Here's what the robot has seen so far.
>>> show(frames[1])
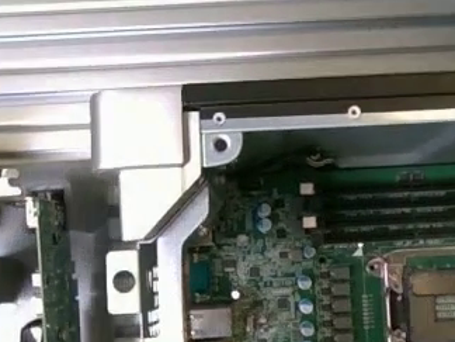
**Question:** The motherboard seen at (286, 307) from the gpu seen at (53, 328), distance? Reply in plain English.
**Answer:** roughly 13.8 centimetres

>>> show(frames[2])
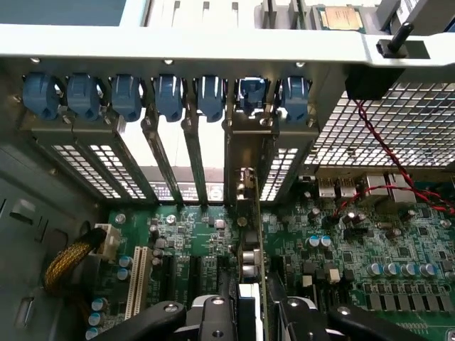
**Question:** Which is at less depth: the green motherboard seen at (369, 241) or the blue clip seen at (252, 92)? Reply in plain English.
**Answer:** The blue clip is closer to the camera.

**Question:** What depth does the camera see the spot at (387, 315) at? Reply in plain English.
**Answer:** I'd say 20.2 centimetres.

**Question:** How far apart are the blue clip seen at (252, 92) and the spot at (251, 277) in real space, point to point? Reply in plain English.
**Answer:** About 9.5 centimetres.

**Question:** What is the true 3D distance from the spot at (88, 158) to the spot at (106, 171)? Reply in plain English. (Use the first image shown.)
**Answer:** Around 18.1 centimetres, point to point.

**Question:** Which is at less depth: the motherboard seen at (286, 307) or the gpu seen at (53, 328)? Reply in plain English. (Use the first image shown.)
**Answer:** The gpu is the nearer one.

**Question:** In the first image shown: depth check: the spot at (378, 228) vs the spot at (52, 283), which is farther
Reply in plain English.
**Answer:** The farther one is the spot at (378, 228).

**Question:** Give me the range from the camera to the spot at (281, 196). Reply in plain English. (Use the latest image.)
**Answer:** The camera is 21.6 centimetres from the spot at (281, 196).

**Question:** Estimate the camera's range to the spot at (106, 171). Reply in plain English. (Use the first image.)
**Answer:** Estimated at 21.0 centimetres.

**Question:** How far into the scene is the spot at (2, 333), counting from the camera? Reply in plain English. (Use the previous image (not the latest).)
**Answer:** Roughly 36.1 centimetres.

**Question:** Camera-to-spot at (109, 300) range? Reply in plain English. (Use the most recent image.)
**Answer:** Approximately 20.2 centimetres.

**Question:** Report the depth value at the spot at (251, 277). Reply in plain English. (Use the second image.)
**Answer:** Somewhere near 14.7 centimetres.

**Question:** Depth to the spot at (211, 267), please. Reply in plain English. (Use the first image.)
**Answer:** That's 34.6 centimetres.

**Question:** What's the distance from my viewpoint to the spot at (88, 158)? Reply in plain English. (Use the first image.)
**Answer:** It's 38.4 centimetres away.

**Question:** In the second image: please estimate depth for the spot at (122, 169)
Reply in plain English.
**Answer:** I'd estimate 17.7 centimetres.

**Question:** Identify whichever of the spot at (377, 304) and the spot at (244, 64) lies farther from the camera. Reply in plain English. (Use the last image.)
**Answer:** The spot at (377, 304), by depth.

